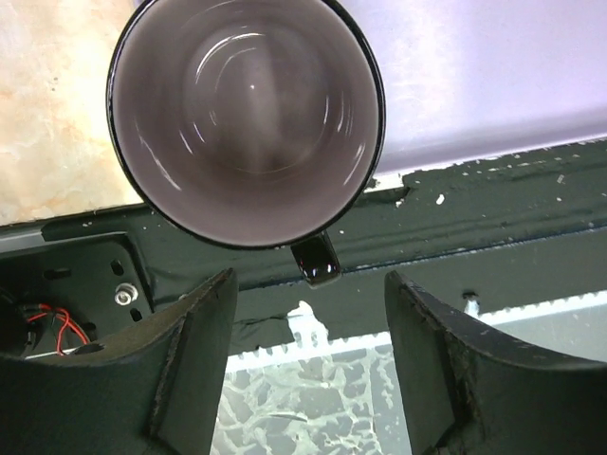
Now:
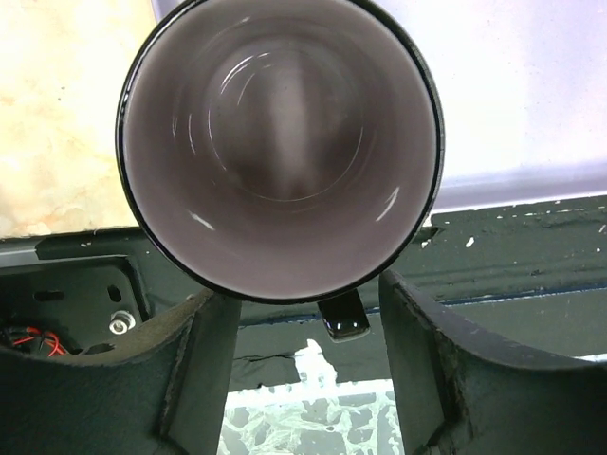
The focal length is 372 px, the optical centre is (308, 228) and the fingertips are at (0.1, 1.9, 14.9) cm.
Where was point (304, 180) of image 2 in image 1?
[281, 152]
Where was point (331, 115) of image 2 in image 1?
[299, 89]
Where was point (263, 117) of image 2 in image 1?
[238, 97]
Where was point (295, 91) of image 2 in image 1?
[266, 70]
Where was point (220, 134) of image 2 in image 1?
[201, 114]
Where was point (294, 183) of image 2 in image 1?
[272, 156]
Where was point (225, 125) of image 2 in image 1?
[205, 106]
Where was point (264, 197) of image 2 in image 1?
[246, 171]
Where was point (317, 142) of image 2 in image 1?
[289, 116]
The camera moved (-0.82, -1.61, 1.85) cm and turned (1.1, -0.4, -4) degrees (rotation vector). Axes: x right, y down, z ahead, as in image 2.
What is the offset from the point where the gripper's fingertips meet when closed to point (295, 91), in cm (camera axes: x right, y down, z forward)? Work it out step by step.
In image 1: (266, 70)
Lens distortion: small
Corrected for the turn = (266, 70) rotated by (-1.1, 0.4, 4) degrees = (280, 76)
Shift in x = 280 - 295 = -15 px
Pixels from centre = 280 - 308 = -28 px
Depth = (focal length * move right - pixels from centre * move ahead) / shift = (372 * (-0.82) - (-28) * 1.85) / (-15) = (-305.04 - (-51.8)) / (-15) = -253.24 / (-15) = 16.9 cm
Right of the camera = (x - centre x) * depth / focal length = (295 - 308) * 16.9 / 372 = -0.6 cm
Down from the camera = (y - centre y) * depth / focal length = (91 - 228) * 16.9 / 372 = -6.2 cm
Offset = (right, down, depth) - fingertips = (-0.6, -6.2, 16.9) - (0.1, 1.9, 14.9) = (-0.7, -8.1, 2.0) cm
Between the fingers? no
